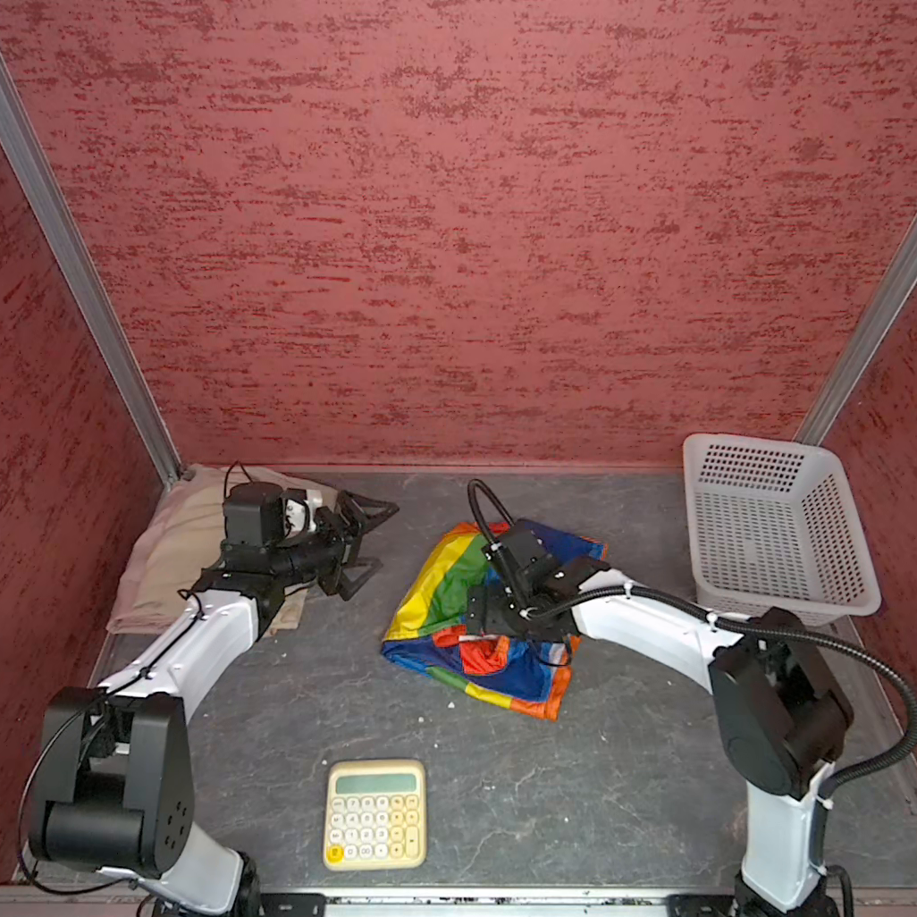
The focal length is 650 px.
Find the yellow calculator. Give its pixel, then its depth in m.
(375, 811), 0.822 m
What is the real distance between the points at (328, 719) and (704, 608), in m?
0.568
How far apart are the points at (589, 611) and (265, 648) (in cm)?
55.6
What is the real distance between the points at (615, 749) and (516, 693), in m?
0.156
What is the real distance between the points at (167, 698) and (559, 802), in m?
0.568
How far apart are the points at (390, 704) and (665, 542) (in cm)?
56.2
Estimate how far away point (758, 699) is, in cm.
50.0
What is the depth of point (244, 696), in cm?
94.3
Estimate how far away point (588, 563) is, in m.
0.707
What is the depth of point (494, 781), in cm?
87.0
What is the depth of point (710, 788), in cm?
87.0
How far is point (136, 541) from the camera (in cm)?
110.1
